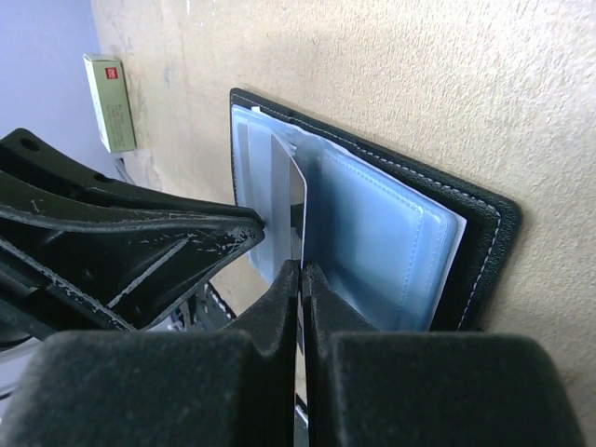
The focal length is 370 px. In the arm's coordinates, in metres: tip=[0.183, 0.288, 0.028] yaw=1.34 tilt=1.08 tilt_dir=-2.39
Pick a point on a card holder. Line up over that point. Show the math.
Card holder: pixel (386, 235)
Spot straight below the gripper: (338, 256)
Error right in the picture: about 0.036 m
Error up in the picture: about 0.025 m
Picture right, in the arm's axes = (cos(yaw), sin(yaw)) = (cos(1.34), sin(1.34)) = (0.229, 0.973)
Picture up, in the arm's axes = (-sin(yaw), cos(yaw)) = (-0.973, 0.229)
Move = error right * picture right + error up * picture up = 0.036 * (0.229, 0.973) + 0.025 * (-0.973, 0.229) = (-0.016, 0.041) m
Goal = tip + move = (0.183, 0.288) + (-0.016, 0.041) = (0.167, 0.329) m
Length of the move = sqrt((-0.016)^2 + 0.041^2) = 0.044 m
Already lined up (within 0.02 m)? 0.044 >= 0.02, so no
